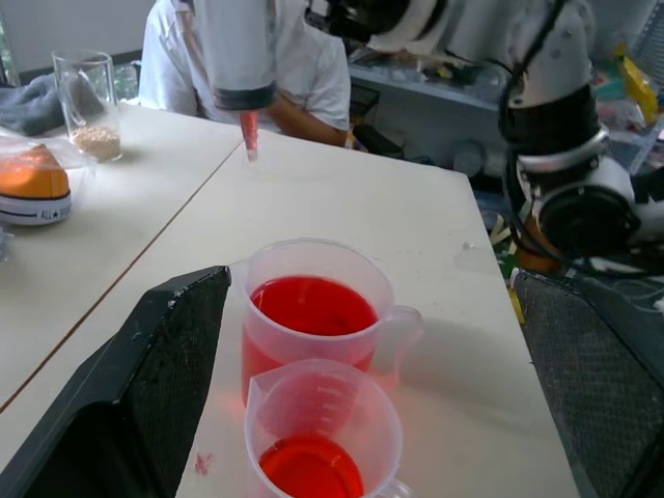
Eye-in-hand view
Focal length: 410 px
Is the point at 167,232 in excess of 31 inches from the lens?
No
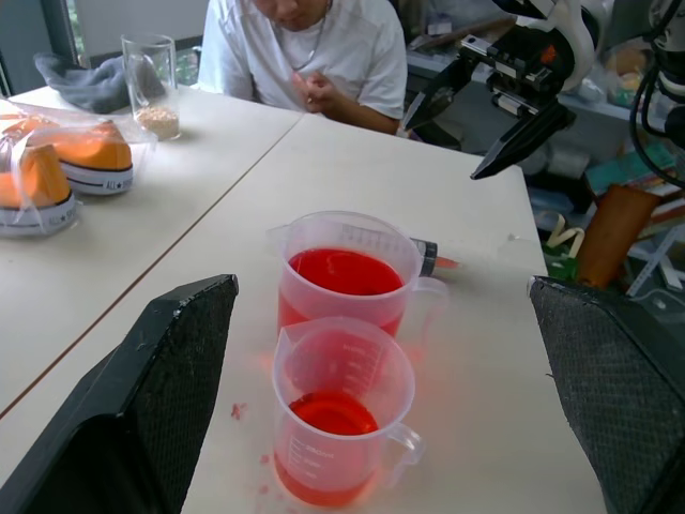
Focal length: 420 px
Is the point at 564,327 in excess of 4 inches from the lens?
No
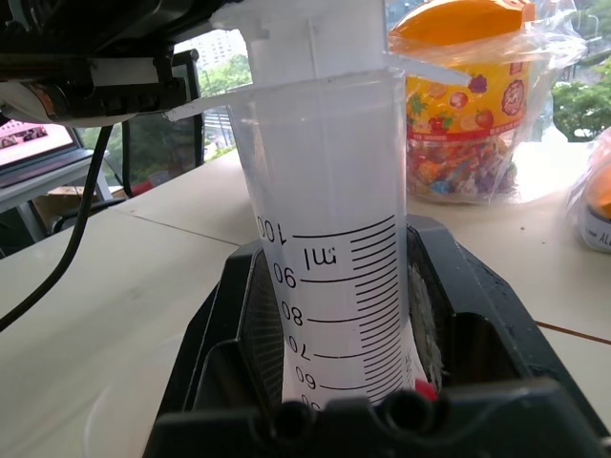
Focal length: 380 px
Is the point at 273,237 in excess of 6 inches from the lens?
No
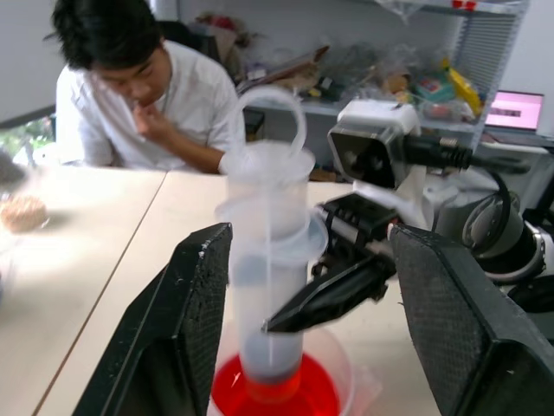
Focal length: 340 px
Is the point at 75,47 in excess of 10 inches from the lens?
Yes
